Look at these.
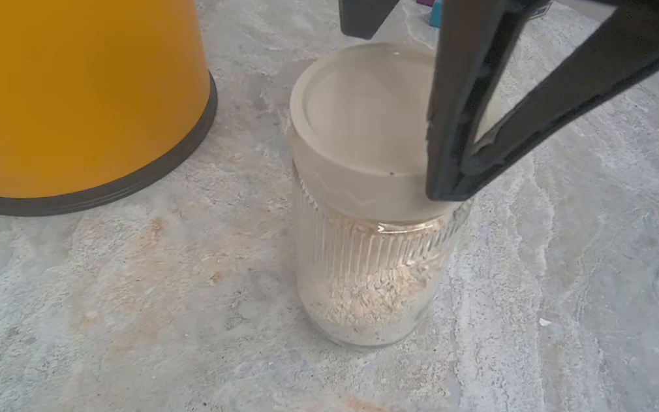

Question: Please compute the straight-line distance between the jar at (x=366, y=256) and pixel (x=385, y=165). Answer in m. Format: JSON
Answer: {"result_m": 0.045}

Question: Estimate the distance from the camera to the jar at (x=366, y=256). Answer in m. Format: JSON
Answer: {"result_m": 0.182}

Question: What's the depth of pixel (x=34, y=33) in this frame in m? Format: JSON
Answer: {"result_m": 0.240}

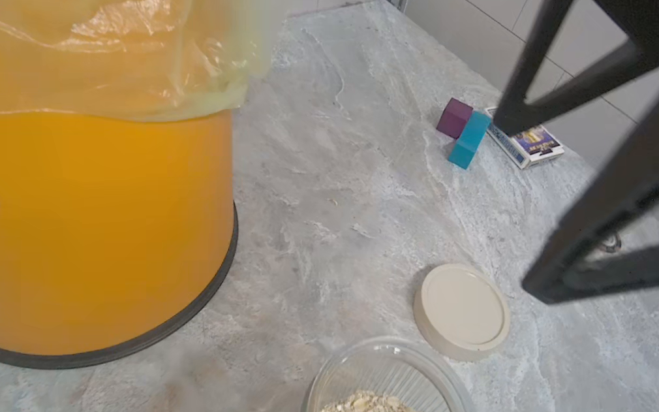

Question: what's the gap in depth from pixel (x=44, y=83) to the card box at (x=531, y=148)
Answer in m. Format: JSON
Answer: {"result_m": 0.360}

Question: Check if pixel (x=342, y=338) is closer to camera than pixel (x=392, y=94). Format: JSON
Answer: {"result": true}

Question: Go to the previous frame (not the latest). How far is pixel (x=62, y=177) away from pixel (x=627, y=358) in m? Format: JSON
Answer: {"result_m": 0.376}

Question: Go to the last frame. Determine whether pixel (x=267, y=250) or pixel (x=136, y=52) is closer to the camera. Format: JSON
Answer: {"result": "pixel (x=136, y=52)"}

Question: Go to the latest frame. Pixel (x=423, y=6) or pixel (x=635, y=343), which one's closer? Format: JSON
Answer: {"result": "pixel (x=635, y=343)"}

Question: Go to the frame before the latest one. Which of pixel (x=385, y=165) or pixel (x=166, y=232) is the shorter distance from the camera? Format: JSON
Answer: {"result": "pixel (x=385, y=165)"}

